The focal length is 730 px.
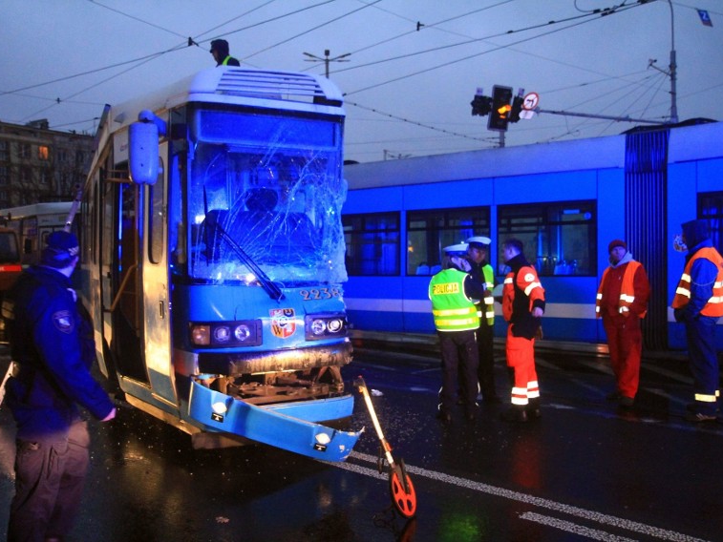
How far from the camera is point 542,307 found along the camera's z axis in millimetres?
7361

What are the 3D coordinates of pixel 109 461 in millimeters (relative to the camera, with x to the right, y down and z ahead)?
(-2156, 1629, 6203)

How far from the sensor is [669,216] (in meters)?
11.6

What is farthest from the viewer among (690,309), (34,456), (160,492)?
(690,309)

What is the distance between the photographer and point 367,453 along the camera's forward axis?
644cm

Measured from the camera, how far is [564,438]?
6940mm

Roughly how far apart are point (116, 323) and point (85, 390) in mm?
3457

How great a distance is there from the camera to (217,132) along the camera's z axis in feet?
18.5

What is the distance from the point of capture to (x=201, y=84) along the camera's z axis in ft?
18.3

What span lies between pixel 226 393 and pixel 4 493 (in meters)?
1.77

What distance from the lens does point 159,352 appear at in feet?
19.1

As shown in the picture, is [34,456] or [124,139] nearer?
[34,456]

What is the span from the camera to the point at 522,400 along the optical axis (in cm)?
747

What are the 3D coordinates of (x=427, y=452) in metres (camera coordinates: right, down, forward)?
(0.58, 1.61, 6.43)

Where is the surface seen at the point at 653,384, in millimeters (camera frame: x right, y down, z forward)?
(3911, 1515, 9794)

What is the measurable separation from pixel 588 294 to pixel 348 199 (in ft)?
18.7

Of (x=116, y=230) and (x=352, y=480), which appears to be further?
(x=116, y=230)

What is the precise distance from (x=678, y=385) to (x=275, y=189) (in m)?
6.50

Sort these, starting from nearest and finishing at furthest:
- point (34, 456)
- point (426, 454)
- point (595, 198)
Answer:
point (34, 456)
point (426, 454)
point (595, 198)

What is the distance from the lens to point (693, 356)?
7594mm

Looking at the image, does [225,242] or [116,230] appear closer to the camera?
[225,242]

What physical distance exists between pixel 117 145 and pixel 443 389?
4056 millimetres

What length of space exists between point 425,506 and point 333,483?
0.86 m
